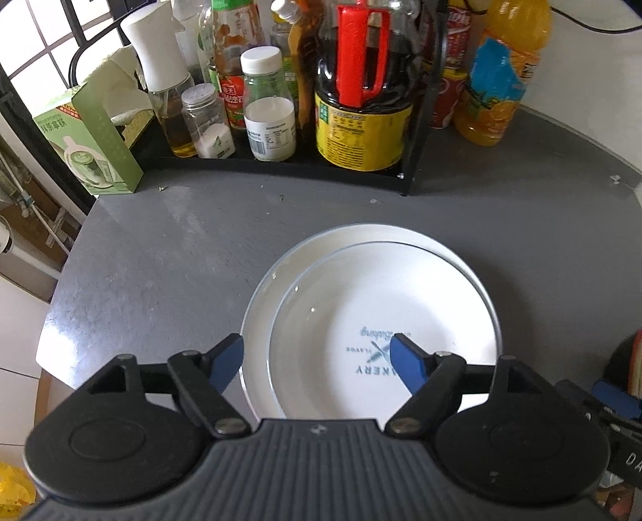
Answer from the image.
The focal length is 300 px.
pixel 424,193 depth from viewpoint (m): 0.320
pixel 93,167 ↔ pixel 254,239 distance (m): 0.237
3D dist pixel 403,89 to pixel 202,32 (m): 0.220
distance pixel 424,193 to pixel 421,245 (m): 0.107
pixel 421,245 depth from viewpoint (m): 0.242
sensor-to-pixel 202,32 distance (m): 0.228
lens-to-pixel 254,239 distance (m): 0.295
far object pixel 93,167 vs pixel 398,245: pixel 93,167
